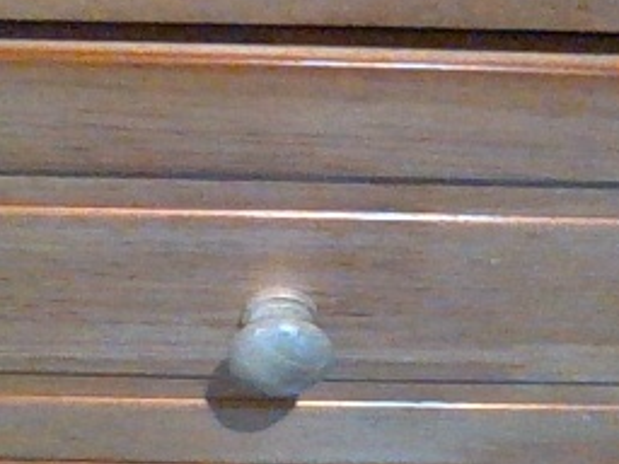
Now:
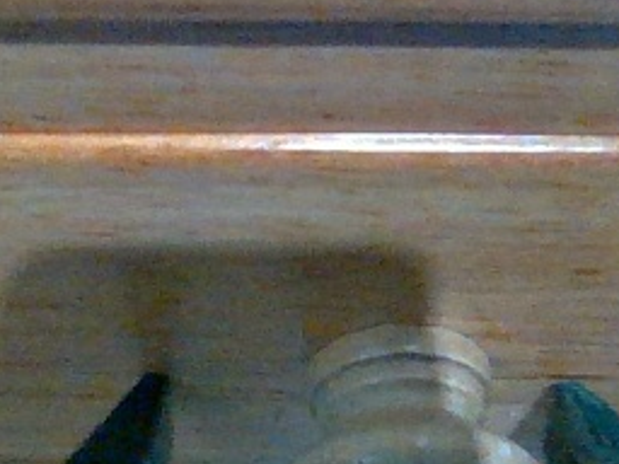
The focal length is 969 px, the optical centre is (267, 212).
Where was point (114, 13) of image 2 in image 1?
[179, 169]
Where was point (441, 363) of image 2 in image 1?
[293, 301]
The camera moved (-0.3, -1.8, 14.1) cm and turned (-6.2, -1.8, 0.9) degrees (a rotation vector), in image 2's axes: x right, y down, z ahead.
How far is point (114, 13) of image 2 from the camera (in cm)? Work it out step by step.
Match in image 1: (179, 169)
Lens distortion: small
With the camera's turn undone = (179, 169) rotated by (6.2, 1.8, -0.9) degrees = (207, 64)
Shift in x = 207 − 114 = 93 px
Pixels from centre = 207 − 267 = -60 px
Depth = (focal length × move right − pixels from centre × move ahead) ÷ shift = (969 × (-0.3) − (-60) × 14.1) ÷ 93 = (-290.7 − (-846)) ÷ 93 = 555.3 ÷ 93 = 6.0 cm
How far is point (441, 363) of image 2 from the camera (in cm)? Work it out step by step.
Match in image 1: (293, 301)
Lens distortion: small
With the camera's turn undone = (293, 301) rotated by (6.2, 1.8, -0.9) degrees = (324, 195)
Shift in y = 195 − 363 = -168 px
Pixels from centre = 195 − 212 = -17 px
Depth = (focal length × move down − pixels from centre × move ahead) ÷ shift = (969 × (-1.8) − (-17) × 14.1) ÷ (-168) = (-1744.2 − (-239.7)) ÷ (-168) = -1504.5 ÷ (-168) = 9.0 cm
